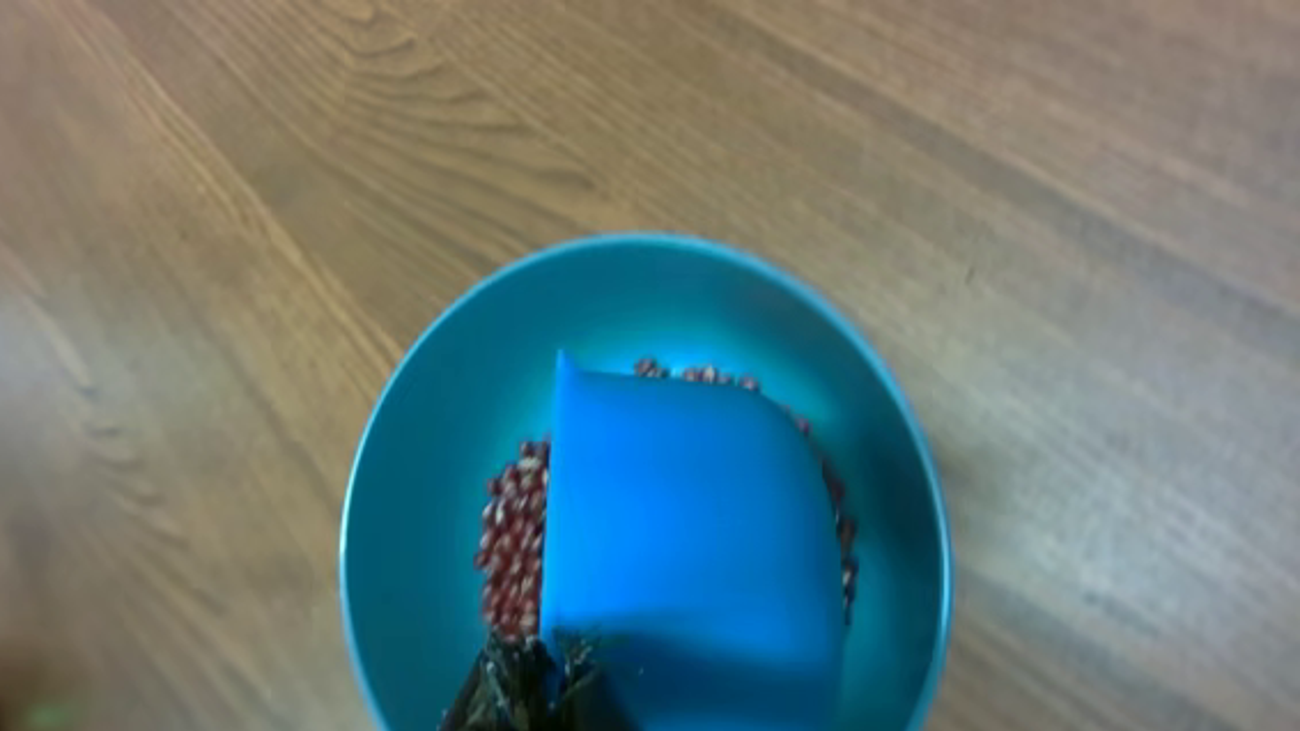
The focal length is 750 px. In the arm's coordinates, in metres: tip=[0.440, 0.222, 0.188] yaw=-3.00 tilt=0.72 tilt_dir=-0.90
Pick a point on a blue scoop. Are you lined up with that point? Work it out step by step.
Blue scoop: pixel (690, 532)
Spot straight below the gripper: (781, 595)
Gap right in the image ≈ 0.013 m, after correcting for the viewing angle (in raw pixels, the point is left of the landing spot)
Gap up in the image ≈ 0.019 m
Image right, in the arm's axes = (cos(yaw), sin(yaw)) = (cos(-3.00), sin(-3.00)) = (-0.990, -0.141)
Image up, in the arm's axes = (-sin(yaw), cos(yaw)) = (0.141, -0.990)
Move = gap right × image right + gap up × image up = 0.013 × (-0.990, -0.141) + 0.019 × (0.141, -0.990) = (-0.010, -0.021) m
Target = tip + move = (0.440, 0.222) + (-0.010, -0.021) = (0.430, 0.201) m
Distance to move = √((-0.010)² + (-0.021)²) = 0.023 m
Lined up (within 0.02 m)? 0.023 ≥ 0.02, so no
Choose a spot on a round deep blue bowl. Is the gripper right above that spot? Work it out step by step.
Round deep blue bowl: pixel (639, 295)
Spot straight below the gripper: (781, 595)
Gap right in the image ≈ -0.027 m
Gap up in the image ≈ 0.094 m
Image right, in the arm's axes = (cos(yaw), sin(yaw)) = (cos(-3.00), sin(-3.00)) = (-0.990, -0.141)
Image up, in the arm's axes = (-sin(yaw), cos(yaw)) = (0.141, -0.990)
Move = gap right × image right + gap up × image up = -0.027 × (-0.990, -0.141) + 0.094 × (0.141, -0.990) = (0.040, -0.089) m
Target = tip + move = (0.440, 0.222) + (0.040, -0.089) = (0.480, 0.133) m
Distance to move = √(0.040² + (-0.089)²) = 0.098 m
Lined up (within 0.02 m)? 0.098 ≥ 0.02, so no
